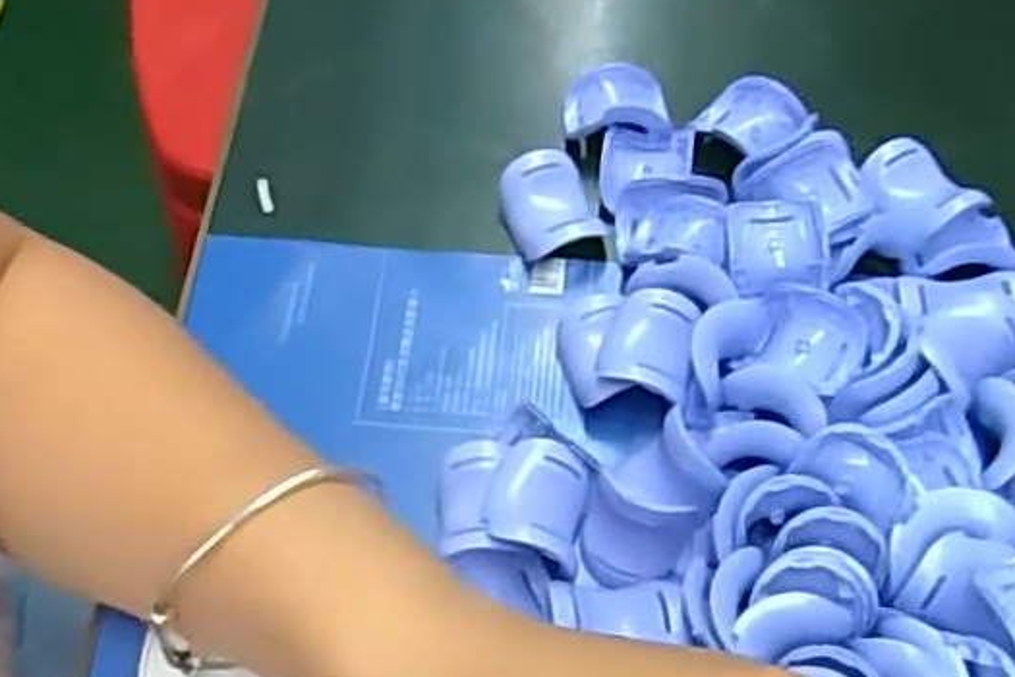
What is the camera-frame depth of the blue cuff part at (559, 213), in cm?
38.5
